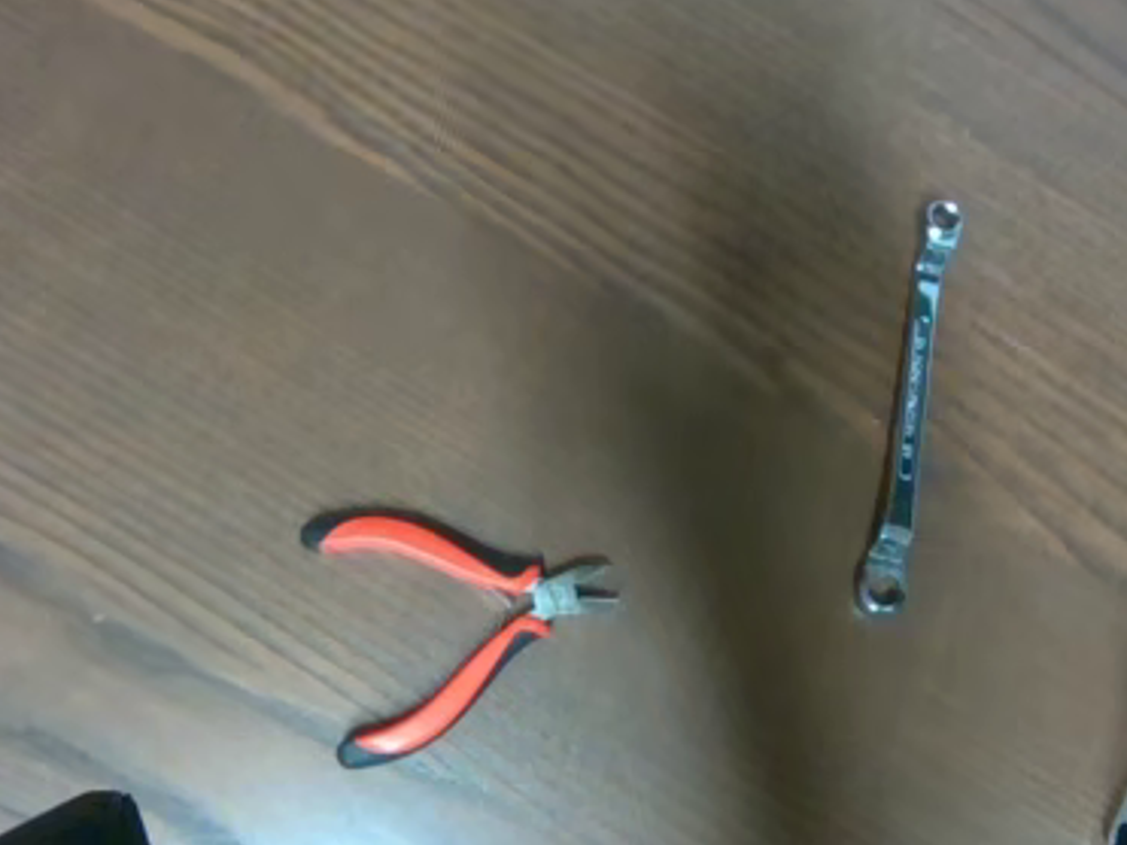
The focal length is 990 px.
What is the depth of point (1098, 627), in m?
0.380
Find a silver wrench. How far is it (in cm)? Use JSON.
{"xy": [882, 569], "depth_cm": 37.0}
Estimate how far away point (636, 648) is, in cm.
35.5
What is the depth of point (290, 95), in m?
0.374
